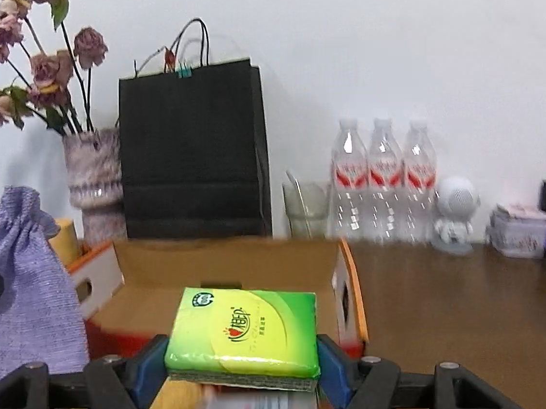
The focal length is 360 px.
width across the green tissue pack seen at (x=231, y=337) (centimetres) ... 5.6
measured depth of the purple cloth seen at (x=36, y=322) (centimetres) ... 19.0
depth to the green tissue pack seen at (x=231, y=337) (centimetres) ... 13.5
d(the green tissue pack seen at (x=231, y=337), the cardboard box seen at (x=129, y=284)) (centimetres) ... 42.1
